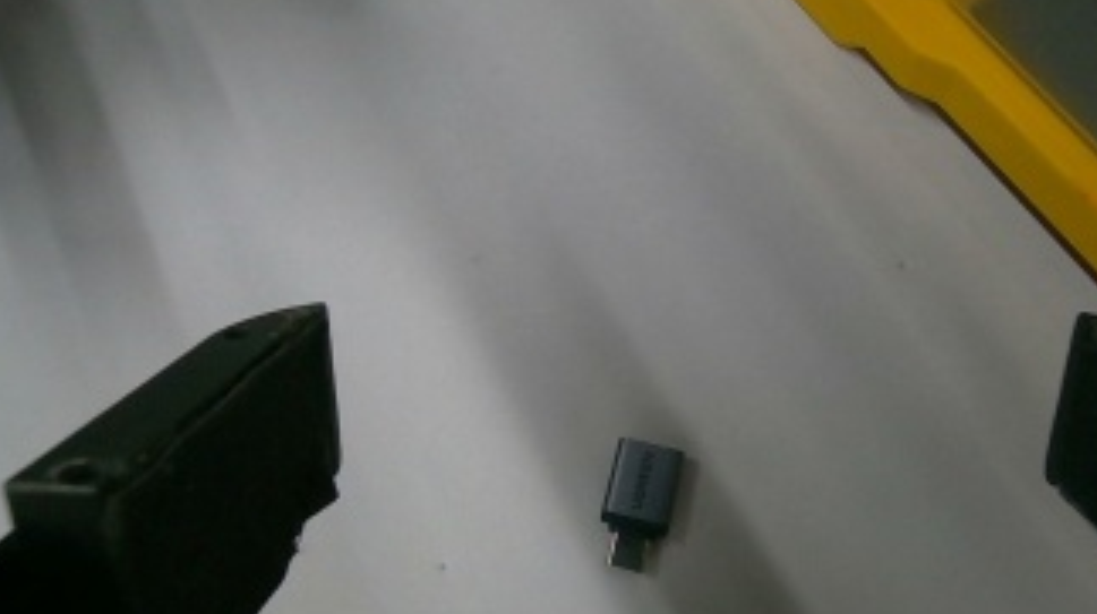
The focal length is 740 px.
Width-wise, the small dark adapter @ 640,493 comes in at 0.014 meters.
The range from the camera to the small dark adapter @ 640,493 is 0.156 meters.
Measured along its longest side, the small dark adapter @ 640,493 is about 0.026 meters.
